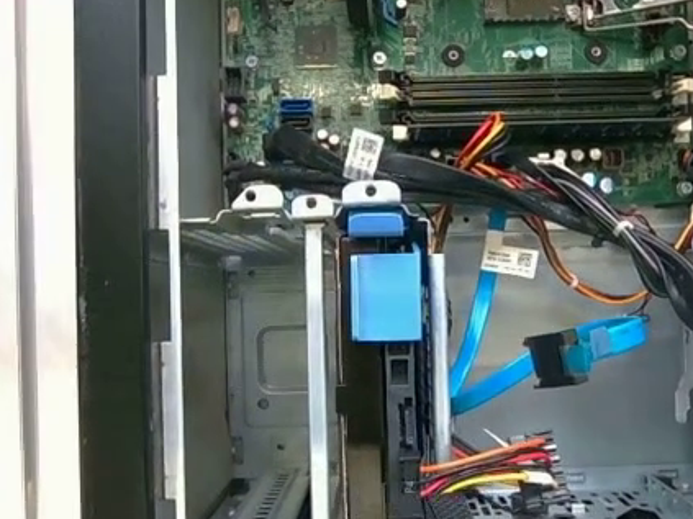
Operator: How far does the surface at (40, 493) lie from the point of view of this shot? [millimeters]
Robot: 357
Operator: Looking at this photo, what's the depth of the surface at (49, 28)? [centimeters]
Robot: 37.2
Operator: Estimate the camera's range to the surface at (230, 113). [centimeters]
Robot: 33.5
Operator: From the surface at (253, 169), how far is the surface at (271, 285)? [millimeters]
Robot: 77
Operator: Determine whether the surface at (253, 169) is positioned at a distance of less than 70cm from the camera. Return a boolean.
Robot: True
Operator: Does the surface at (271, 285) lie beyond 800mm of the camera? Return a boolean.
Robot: False
